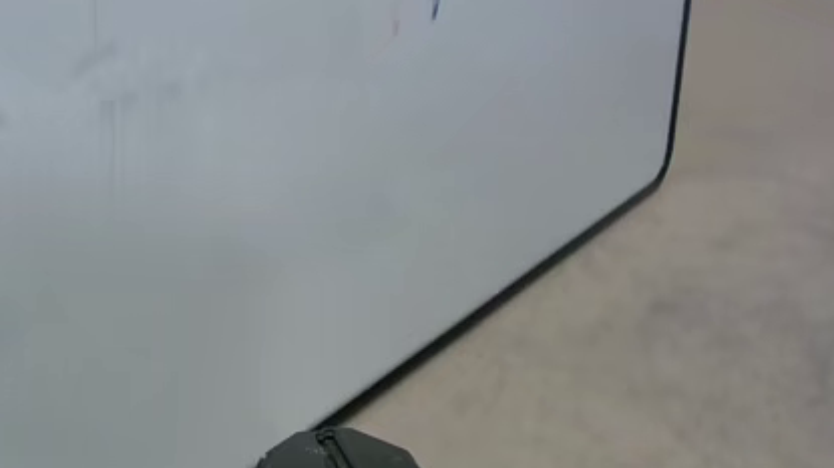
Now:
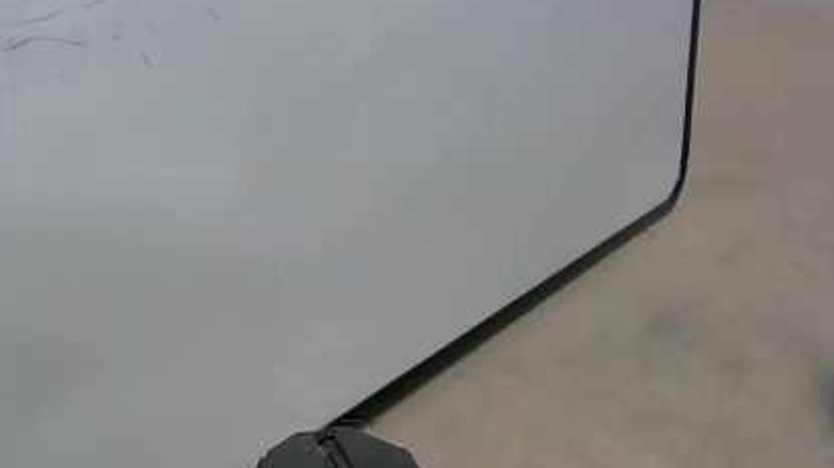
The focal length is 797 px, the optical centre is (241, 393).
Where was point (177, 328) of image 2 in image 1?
[246, 323]
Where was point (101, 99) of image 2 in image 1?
[188, 139]
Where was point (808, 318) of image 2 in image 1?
[800, 300]
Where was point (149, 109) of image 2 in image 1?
[225, 144]
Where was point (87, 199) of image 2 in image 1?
[177, 221]
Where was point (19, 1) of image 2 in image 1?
[127, 66]
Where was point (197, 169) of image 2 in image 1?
[263, 191]
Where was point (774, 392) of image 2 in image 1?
[764, 368]
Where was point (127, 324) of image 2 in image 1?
[207, 321]
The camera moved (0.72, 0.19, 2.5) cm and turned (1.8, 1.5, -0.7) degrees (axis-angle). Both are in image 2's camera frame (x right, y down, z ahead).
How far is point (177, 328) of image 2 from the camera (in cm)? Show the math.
Match in image 1: (246, 323)
Lens distortion: small
Corrected for the turn = (246, 323) rotated by (-1.8, -1.5, 0.7) degrees = (226, 348)
Disparity in x = 226 − 177 = 49 px
Pixels from centre = 226 − 241 = -15 px
Depth = (focal length × move right − pixels from centre × move ahead) / disparity = (797 × 0.72 − (-15) × 2.5) / 49 = (573.84 − (-37.5)) / 49 = 611.34 / 49 = 12.5 cm
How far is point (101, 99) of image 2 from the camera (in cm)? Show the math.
Match in image 1: (188, 139)
Lens distortion: small
Corrected for the turn = (188, 139) rotated by (-1.8, -1.5, 0.7) degrees = (171, 165)
Disparity in x = 171 − 101 = 70 px
Pixels from centre = 171 − 241 = -70 px
Depth = (focal length × move right − pixels from centre × move ahead) / disparity = (797 × 0.72 − (-70) × 2.5) / 70 = (573.84 − (-175)) / 70 = 748.84 / 70 = 10.7 cm
